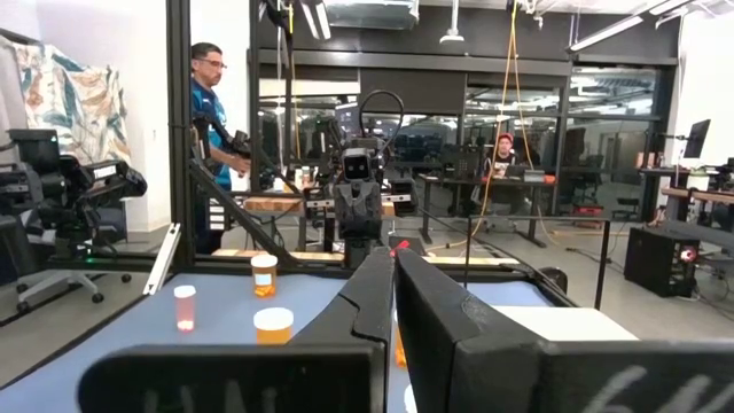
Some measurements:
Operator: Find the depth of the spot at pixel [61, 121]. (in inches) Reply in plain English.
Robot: From the viewpoint of this photo, the spot at pixel [61, 121] is 126.9 inches away.
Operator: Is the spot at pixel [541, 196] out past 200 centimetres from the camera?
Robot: Yep.
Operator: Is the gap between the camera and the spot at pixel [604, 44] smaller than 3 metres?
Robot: Nope.
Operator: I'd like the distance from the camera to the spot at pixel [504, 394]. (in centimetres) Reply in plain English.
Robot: Relative to the camera, the spot at pixel [504, 394] sits at a depth of 4.6 centimetres.
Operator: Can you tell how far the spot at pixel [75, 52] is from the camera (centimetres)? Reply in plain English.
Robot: The estimated depth of the spot at pixel [75, 52] from the camera is 358.2 centimetres.
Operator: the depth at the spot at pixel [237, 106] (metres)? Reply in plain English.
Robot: The spot at pixel [237, 106] sits 3.650 metres from the camera.
